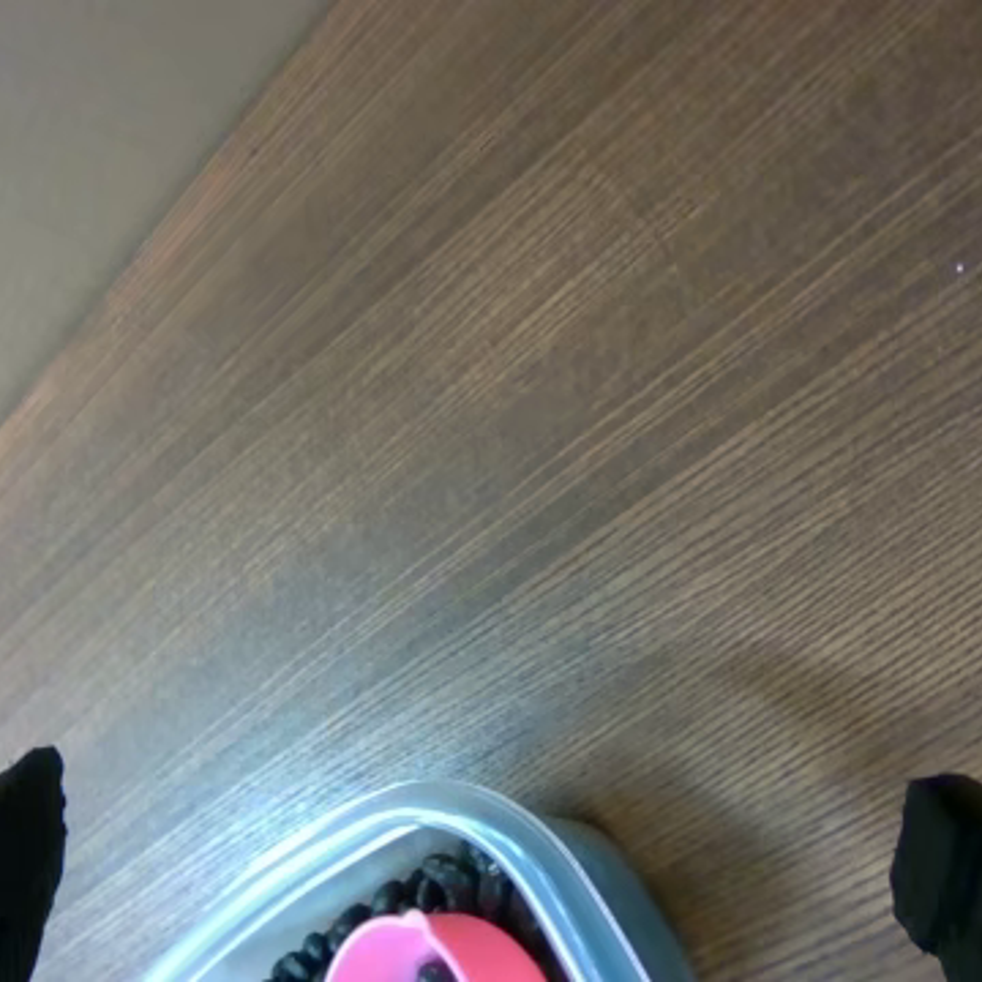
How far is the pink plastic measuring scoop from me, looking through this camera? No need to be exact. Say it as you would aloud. twenty-two centimetres
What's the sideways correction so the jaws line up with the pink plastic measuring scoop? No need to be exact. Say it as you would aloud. left: two centimetres
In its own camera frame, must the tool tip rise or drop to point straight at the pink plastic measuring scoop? down
